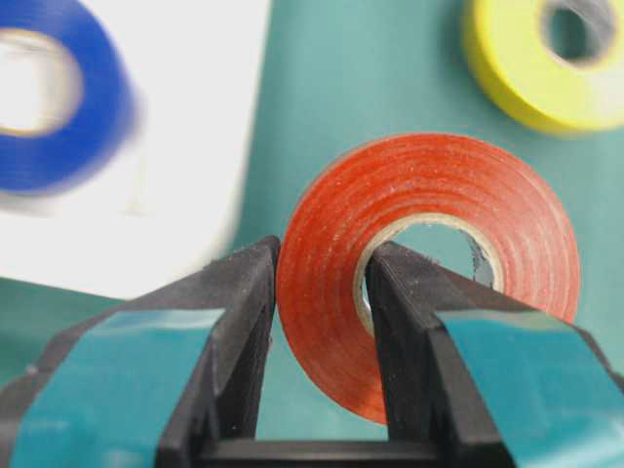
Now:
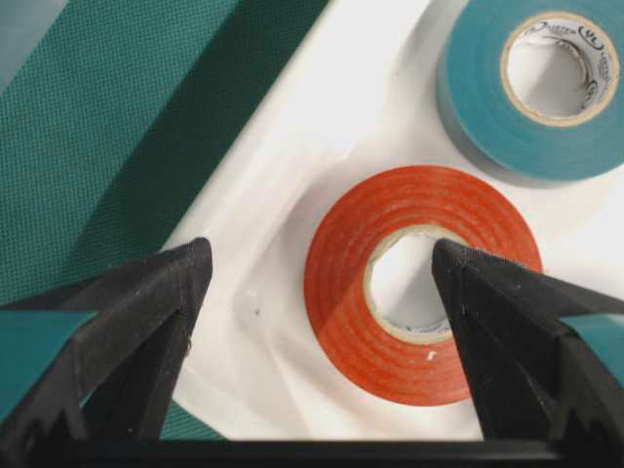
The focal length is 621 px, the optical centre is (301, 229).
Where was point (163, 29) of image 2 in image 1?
out of view
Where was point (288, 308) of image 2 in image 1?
out of view
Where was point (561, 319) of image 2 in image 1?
on the gripper
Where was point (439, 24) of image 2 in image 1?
out of view
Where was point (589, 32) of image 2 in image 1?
out of view
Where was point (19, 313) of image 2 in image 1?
on the gripper
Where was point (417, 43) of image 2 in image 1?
out of view
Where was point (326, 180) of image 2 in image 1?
out of view
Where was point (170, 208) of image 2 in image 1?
out of view
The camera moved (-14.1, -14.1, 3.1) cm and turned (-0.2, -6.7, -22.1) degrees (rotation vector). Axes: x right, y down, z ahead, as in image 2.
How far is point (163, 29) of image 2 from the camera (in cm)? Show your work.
In image 1: out of view, so can't triangulate
Estimated depth ≈ 21.0 cm
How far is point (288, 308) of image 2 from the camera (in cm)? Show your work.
In image 1: out of view, so can't triangulate
Estimated depth ≈ 20.8 cm
